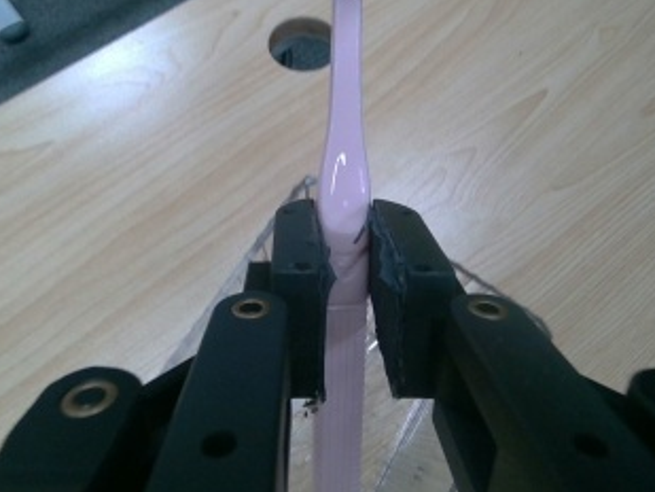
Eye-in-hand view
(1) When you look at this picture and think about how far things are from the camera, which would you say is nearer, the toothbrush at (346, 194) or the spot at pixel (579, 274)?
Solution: toothbrush at (346, 194)
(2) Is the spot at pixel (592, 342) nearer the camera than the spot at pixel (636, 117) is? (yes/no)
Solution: Yes
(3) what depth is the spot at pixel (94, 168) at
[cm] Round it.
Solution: 27
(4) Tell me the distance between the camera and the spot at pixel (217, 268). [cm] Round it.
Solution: 25
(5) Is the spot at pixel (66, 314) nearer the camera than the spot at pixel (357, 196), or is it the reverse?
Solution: spot at pixel (357, 196)
